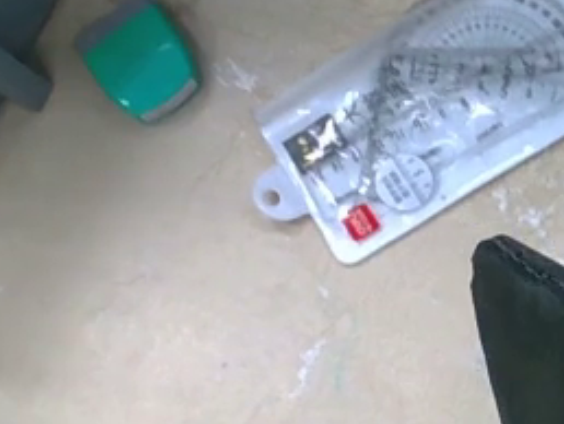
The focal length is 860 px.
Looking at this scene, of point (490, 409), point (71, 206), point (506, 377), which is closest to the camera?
point (506, 377)

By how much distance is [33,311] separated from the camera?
0.396 meters

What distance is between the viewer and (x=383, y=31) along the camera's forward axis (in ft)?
1.265

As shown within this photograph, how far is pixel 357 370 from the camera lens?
0.362m

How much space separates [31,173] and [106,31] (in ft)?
0.258

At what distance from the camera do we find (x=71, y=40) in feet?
1.378

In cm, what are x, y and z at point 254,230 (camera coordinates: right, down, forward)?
(-1.3, 0.8, 38.2)

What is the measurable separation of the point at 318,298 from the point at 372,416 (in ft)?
0.173

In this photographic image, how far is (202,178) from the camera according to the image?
0.392m

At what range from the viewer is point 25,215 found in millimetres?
406

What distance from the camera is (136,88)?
1.261 feet

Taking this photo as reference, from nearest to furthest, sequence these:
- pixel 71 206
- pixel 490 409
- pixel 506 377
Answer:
pixel 506 377, pixel 490 409, pixel 71 206

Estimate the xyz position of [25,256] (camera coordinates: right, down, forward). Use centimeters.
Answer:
(-12.2, 2.1, 40.2)

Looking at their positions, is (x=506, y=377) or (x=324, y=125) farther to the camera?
(x=324, y=125)

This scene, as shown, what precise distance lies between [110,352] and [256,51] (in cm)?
15.3

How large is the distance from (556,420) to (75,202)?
1.036ft

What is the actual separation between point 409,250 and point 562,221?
0.062m

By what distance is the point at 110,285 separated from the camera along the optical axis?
391 millimetres

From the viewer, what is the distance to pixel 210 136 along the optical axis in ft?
1.296

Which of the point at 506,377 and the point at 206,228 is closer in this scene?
the point at 506,377

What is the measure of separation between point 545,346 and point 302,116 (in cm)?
27.1

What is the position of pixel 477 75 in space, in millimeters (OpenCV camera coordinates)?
(84, -59, 373)
